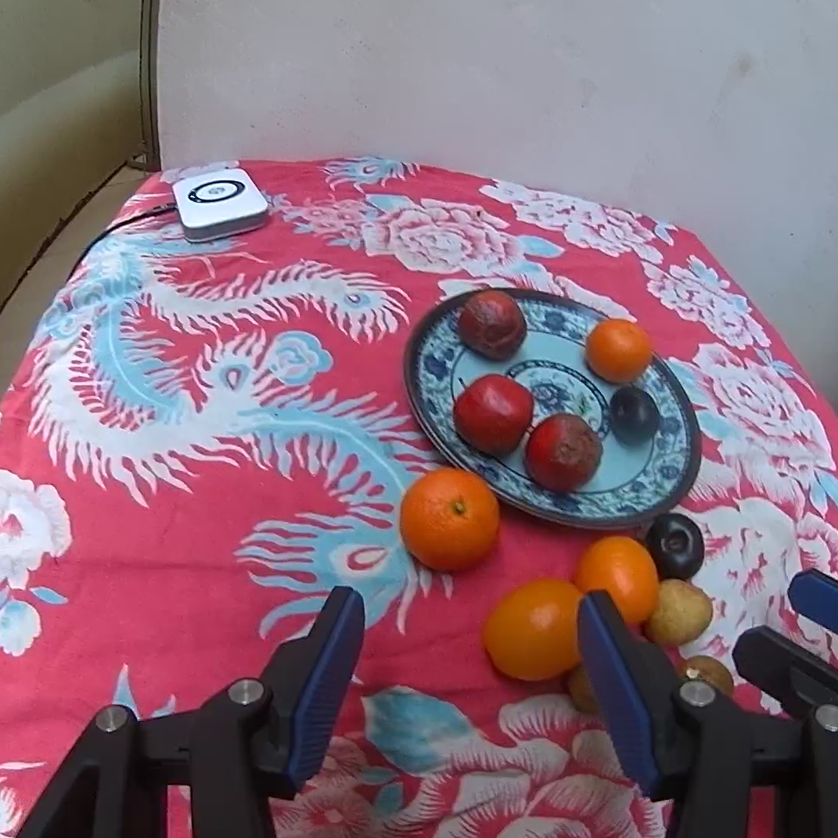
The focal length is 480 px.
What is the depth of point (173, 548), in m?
0.146
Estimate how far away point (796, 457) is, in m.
0.260
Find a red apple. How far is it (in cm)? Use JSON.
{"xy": [494, 408], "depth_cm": 17.7}
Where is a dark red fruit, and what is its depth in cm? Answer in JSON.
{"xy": [563, 451], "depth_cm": 17.6}
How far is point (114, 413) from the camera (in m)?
0.169
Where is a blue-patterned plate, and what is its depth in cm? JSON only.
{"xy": [637, 482], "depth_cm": 20.6}
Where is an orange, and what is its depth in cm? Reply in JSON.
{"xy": [450, 510], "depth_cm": 15.1}
